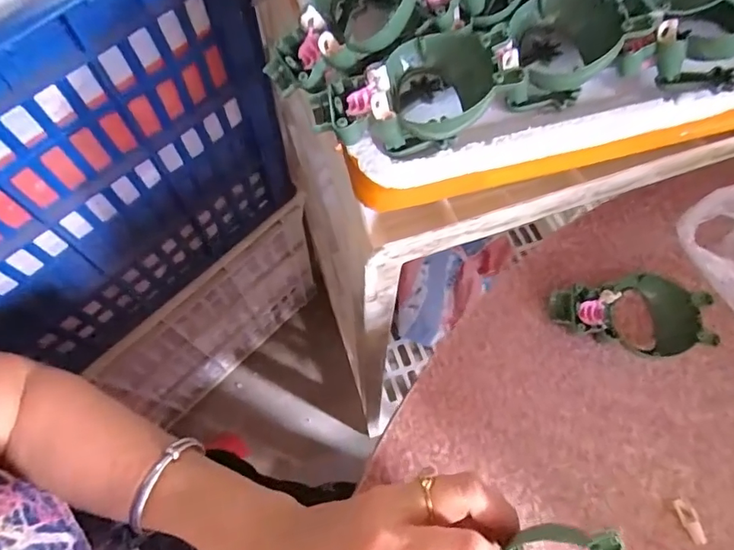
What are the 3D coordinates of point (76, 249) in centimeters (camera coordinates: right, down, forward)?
(-31.3, -2.7, 51.2)

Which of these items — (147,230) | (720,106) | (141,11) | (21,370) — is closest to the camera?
(720,106)

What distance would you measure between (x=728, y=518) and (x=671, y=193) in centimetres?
23.2

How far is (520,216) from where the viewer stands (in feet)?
0.900

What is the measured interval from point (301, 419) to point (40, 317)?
60.7cm

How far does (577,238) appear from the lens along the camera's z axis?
365mm

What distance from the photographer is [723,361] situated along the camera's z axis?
0.329 meters

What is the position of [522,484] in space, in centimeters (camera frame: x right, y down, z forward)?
(9.9, 13.3, 30.2)

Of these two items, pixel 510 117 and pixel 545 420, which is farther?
pixel 545 420

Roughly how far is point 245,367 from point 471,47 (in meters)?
0.967

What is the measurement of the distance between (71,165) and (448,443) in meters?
0.414

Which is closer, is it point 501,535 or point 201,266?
point 501,535

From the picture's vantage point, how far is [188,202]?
0.621 m

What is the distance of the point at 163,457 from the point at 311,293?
0.816m

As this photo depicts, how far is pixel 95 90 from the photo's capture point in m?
0.407

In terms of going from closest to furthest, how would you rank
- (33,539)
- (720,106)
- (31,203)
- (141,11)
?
(33,539)
(720,106)
(141,11)
(31,203)

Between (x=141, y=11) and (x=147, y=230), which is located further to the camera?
(x=147, y=230)

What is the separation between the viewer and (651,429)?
312 millimetres

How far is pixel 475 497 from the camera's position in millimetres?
234

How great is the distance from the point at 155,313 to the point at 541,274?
53.5cm

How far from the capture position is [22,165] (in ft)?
1.336

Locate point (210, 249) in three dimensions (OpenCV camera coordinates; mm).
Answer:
(-230, -38, 701)

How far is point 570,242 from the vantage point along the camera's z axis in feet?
1.197
